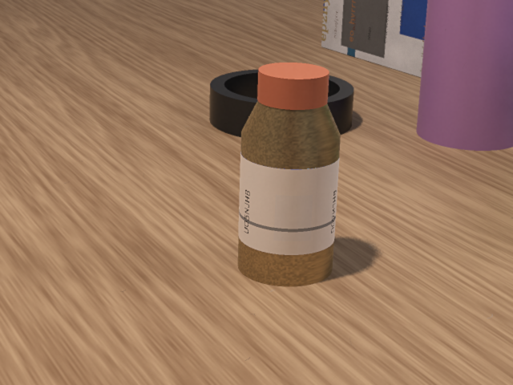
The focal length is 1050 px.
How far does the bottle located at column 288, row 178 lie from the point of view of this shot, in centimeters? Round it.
44
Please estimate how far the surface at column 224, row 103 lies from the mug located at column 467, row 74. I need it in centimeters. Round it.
15
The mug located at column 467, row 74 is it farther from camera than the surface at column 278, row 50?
No.
